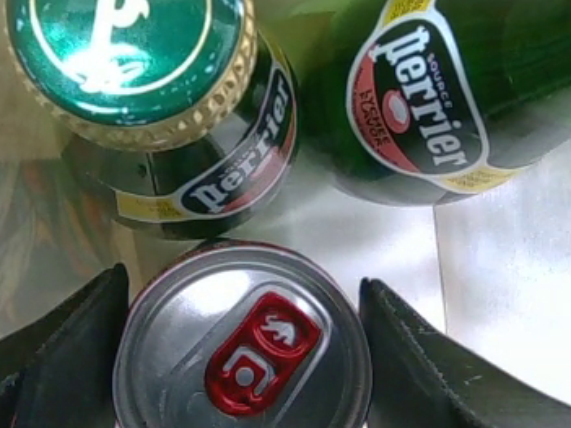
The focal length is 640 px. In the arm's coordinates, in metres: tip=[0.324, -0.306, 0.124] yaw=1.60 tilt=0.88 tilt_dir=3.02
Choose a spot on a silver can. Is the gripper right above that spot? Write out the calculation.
Silver can: at (241, 373)
Going straight down, the gripper lands at: (249, 291)
Gap right in the image ≈ -0.004 m
Gap up in the image ≈ -0.012 m
Image right, in the arm's axes = (cos(yaw), sin(yaw)) = (cos(1.60), sin(1.60)) = (-0.029, 1.000)
Image up, in the arm's axes = (-sin(yaw), cos(yaw)) = (-1.000, -0.029)
Move = gap right × image right + gap up × image up = -0.004 × (-0.029, 1.000) + (-0.012) × (-1.000, -0.029) = (0.012, -0.004) m
New position = tip + move = (0.324, -0.306) + (0.012, -0.004) = (0.336, -0.310) m
Distance to move = √(0.012² + (-0.004)²) = 0.013 m
Lined up (within 0.02 m)? 0.013 < 0.02, so yes
